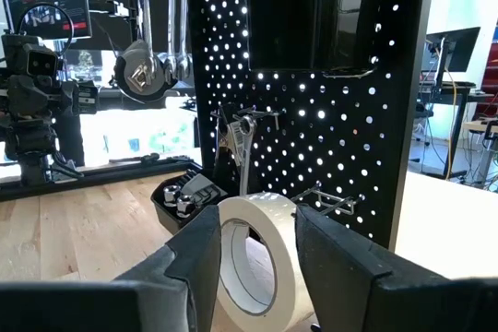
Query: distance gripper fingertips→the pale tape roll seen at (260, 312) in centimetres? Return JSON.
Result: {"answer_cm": 17.8}
